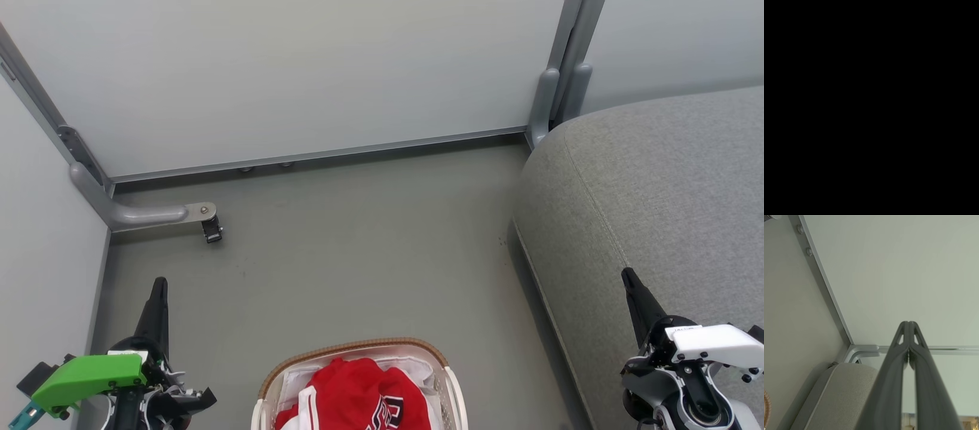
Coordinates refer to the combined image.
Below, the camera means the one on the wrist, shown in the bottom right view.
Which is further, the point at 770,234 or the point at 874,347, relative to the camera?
the point at 874,347

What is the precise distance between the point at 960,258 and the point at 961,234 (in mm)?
87

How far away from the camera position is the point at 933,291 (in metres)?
0.650

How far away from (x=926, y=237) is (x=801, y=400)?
86.8 centimetres

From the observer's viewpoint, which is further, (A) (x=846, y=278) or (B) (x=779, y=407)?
(A) (x=846, y=278)

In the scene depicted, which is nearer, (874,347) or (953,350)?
(953,350)

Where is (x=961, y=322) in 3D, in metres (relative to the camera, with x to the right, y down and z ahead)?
(0.463, -0.002, 0.677)

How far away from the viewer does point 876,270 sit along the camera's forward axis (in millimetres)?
696

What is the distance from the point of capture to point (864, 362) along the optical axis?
104.6 cm

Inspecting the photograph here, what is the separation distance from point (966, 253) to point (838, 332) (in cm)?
83.9

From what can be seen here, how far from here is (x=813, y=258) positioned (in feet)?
2.811

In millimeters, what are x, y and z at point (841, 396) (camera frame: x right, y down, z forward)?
(-135, 335, 678)

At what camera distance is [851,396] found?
66.4cm

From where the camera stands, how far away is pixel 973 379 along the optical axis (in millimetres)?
840

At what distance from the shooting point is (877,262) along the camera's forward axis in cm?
67.6

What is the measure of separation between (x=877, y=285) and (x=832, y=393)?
1.819 ft

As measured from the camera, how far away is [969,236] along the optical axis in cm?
49.0

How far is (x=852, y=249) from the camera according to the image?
0.681 m

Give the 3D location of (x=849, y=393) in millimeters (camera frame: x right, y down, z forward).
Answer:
(-100, 323, 684)

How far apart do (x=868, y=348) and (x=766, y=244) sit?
2.259 feet

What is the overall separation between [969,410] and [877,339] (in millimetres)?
1003

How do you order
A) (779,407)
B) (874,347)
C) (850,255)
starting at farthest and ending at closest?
(874,347) > (850,255) > (779,407)

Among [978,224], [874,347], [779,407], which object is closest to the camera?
[978,224]
